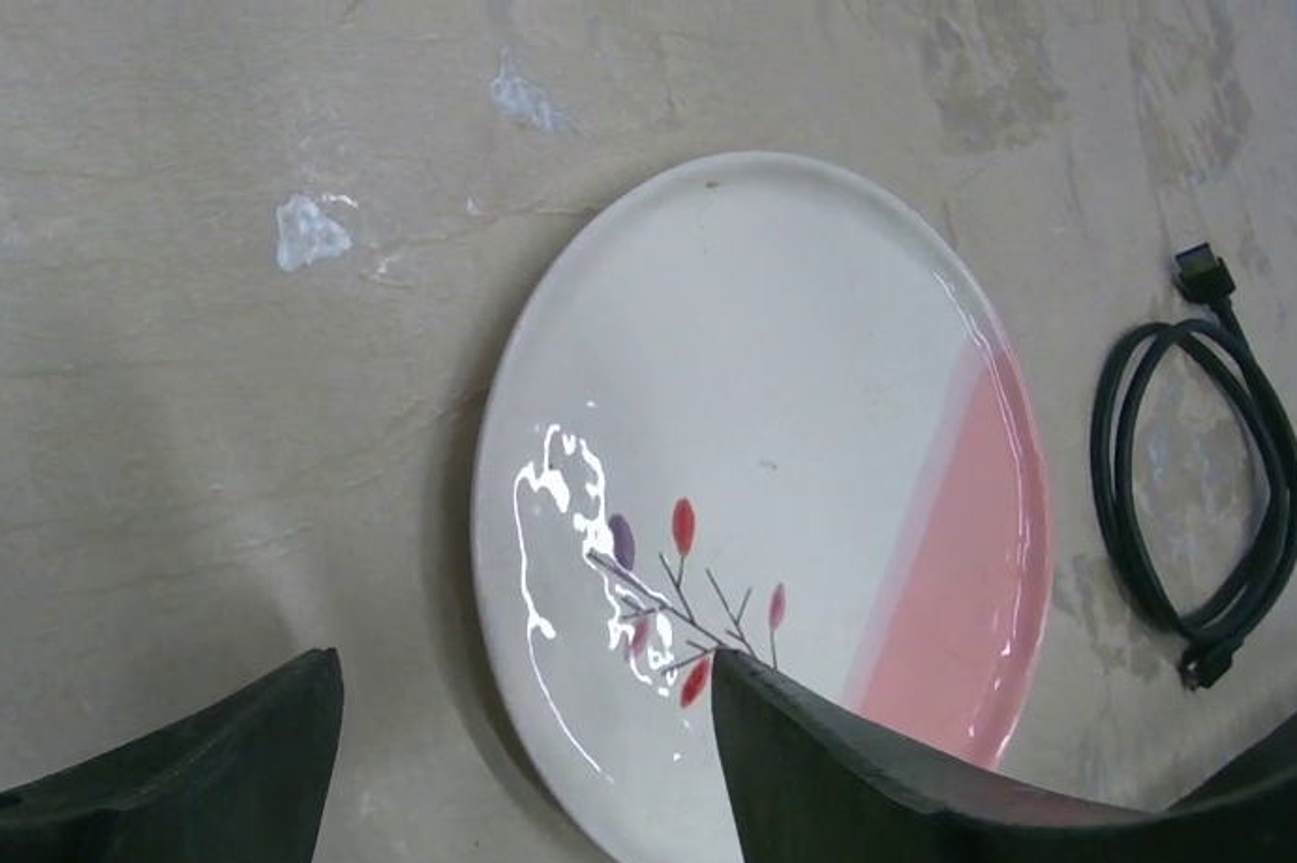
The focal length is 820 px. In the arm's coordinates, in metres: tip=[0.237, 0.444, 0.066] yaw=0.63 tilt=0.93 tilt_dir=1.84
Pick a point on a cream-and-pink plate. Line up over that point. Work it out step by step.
Cream-and-pink plate: pixel (759, 473)
Where the gripper would land: (432, 635)
Error right in the image ≈ 0.099 m
Error up in the image ≈ 0.042 m
Image right, in the arm's axes = (cos(yaw), sin(yaw)) = (cos(0.63), sin(0.63)) = (0.808, 0.589)
Image up, in the arm's axes = (-sin(yaw), cos(yaw)) = (-0.589, 0.808)
Move = error right · image right + error up · image up = 0.099 · (0.808, 0.589) + 0.042 · (-0.589, 0.808) = (0.055, 0.092) m
Target = tip + move = (0.237, 0.444) + (0.055, 0.092) = (0.292, 0.536) m
Length of the move = √(0.055² + 0.092²) = 0.107 m
Lined up to begin with (within 0.02 m)? 0.107 ≥ 0.02, so no
